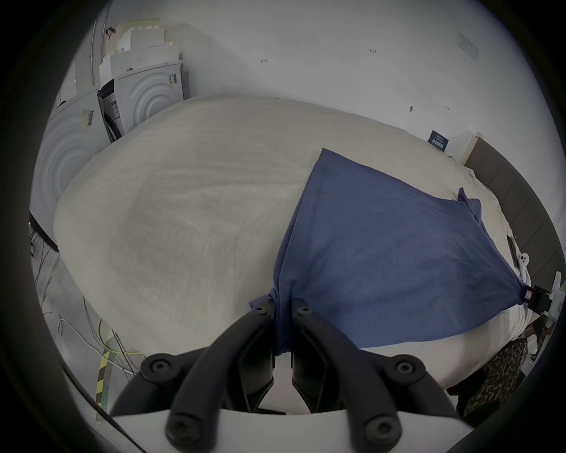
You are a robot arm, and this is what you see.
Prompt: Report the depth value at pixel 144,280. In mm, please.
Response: Around 142 millimeters.

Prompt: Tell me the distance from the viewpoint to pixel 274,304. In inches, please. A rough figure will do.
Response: Around 4 inches.

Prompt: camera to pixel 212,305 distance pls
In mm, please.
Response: Around 141 millimeters.

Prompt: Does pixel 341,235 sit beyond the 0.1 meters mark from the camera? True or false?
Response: True.

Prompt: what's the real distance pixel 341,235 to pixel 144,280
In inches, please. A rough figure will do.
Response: Around 9 inches.

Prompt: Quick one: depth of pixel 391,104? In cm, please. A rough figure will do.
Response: Around 71 centimeters.

